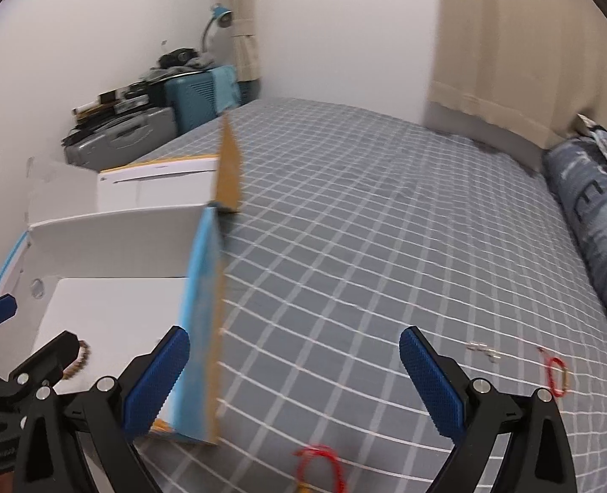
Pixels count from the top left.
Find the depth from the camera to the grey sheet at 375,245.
about 439 mm
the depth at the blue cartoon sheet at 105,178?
not in frame
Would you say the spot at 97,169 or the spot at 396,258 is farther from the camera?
the spot at 97,169
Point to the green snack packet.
green snack packet not visible
